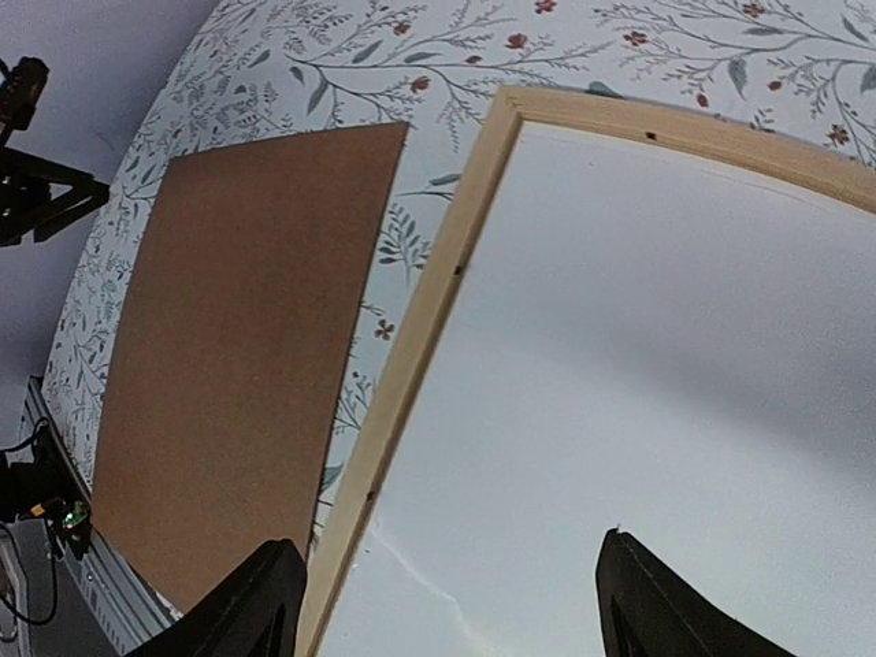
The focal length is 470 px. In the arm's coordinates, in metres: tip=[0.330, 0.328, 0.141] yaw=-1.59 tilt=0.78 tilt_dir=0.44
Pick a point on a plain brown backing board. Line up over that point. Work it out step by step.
Plain brown backing board: pixel (241, 311)
Where the gripper would land: (552, 497)
Gap right in the picture ≈ -0.217 m
Gap up in the picture ≈ 0.121 m
Picture right, in the arm's axes = (cos(yaw), sin(yaw)) = (cos(-1.59), sin(-1.59)) = (-0.019, -1.000)
Picture up, in the arm's axes = (-sin(yaw), cos(yaw)) = (1.000, -0.019)
Move = gap right * picture right + gap up * picture up = -0.217 * (-0.019, -1.000) + 0.121 * (1.000, -0.019) = (0.125, 0.215) m
Goal = tip + move = (0.330, 0.328) + (0.125, 0.215) = (0.455, 0.543) m
Length of the move = sqrt(0.125^2 + 0.215^2) = 0.249 m
Lined up before moving (within 0.02 m)? 0.249 >= 0.02, so no
